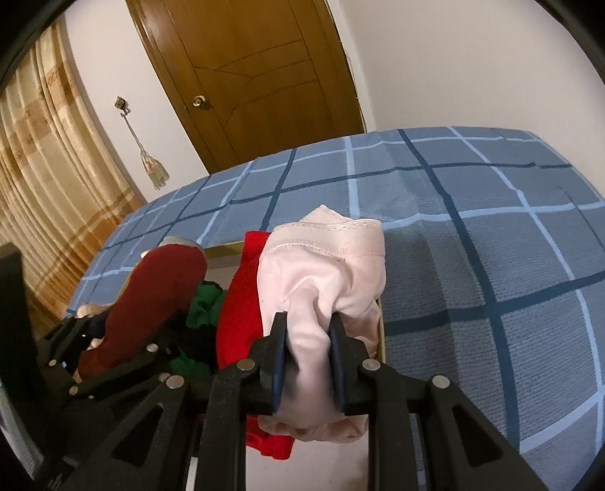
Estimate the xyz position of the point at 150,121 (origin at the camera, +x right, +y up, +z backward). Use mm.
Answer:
(-800, 722, -844)

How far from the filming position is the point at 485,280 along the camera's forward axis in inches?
5.59

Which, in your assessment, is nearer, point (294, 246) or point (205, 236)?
point (294, 246)

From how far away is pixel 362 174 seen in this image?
290mm

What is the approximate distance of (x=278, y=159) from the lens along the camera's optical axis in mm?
422

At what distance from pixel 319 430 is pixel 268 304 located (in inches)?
2.73

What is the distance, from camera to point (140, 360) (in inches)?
3.96

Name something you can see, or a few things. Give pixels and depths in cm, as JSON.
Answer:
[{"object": "door", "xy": [257, 75], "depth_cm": 85.7}, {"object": "bed", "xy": [473, 234], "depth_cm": 17.3}]

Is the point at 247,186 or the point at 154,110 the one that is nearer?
the point at 247,186

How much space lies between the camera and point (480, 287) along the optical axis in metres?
0.140

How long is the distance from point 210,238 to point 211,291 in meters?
0.154

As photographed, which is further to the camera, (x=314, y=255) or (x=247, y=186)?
(x=247, y=186)

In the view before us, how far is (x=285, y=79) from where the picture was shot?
0.903 m

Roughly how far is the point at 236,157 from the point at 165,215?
0.852m

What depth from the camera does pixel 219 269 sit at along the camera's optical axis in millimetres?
232

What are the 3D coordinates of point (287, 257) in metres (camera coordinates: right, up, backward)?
(-0.009, 0.001, -0.122)

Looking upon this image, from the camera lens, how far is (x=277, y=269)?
122 millimetres

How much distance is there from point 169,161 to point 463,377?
139.6cm
